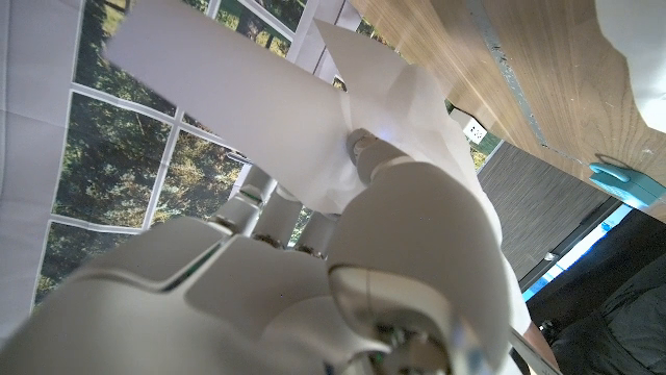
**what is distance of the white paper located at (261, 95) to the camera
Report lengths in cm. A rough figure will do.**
11 centimeters

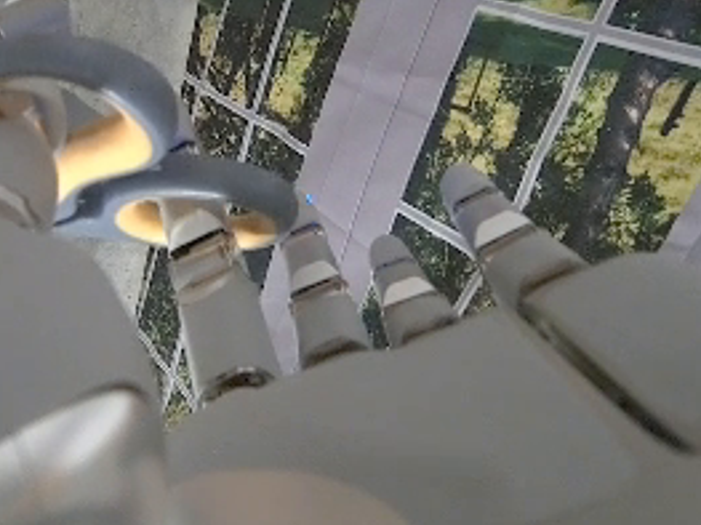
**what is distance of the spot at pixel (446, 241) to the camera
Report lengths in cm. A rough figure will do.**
60 centimeters

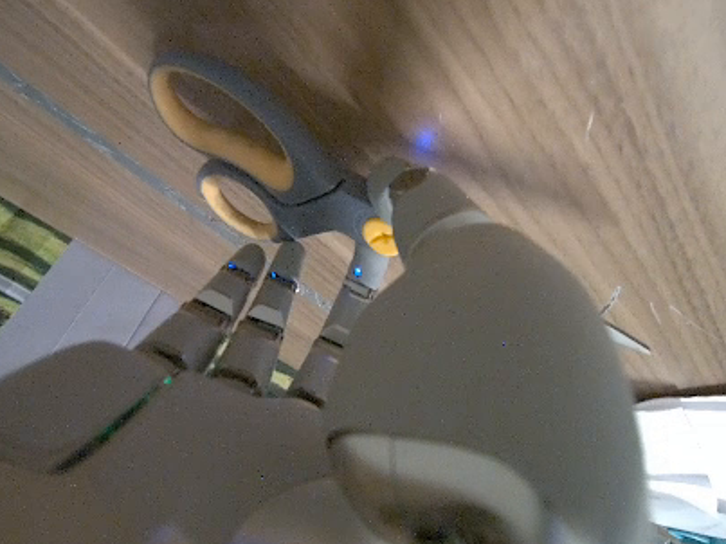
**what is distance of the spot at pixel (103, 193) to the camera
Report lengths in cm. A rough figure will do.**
30 centimeters

